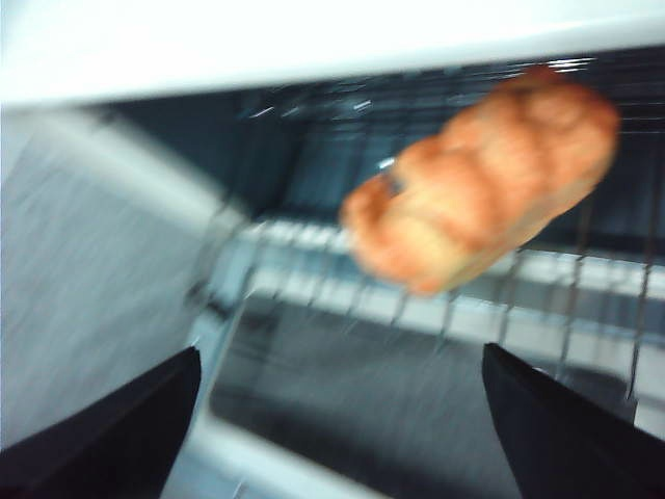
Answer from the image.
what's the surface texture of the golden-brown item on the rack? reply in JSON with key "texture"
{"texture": "lumpy, with braid-like ridges"}
Check: the spot at pixel 236,339 nearer than 800 mm to camera? Reply YES or NO.
YES.
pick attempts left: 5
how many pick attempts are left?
5 pick attempts
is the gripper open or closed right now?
The gripper is open.
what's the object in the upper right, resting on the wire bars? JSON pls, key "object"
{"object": "bread"}
From where this photo was taken, how far away is the bread @ 488,177 (millimeters)?
165 mm.
